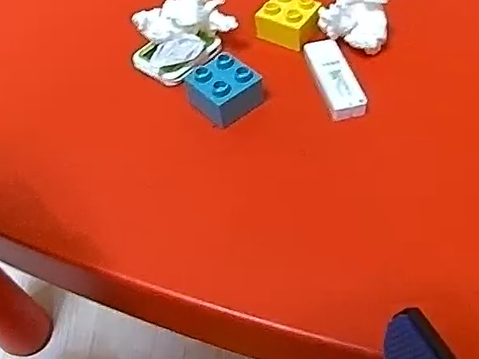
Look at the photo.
With a dark bar growing down from the image's top, would the yellow toy brick at pixel (286, 17) stay uncovered longer than the blue block at pixel (222, 88)?
Answer: No.
If you scatter-plot the objects' pixel coordinates on matplotlib's default y-up axes without inverting them, which of the yellow toy brick at pixel (286, 17) or the blue block at pixel (222, 88) is plotted higher?
Answer: The blue block.
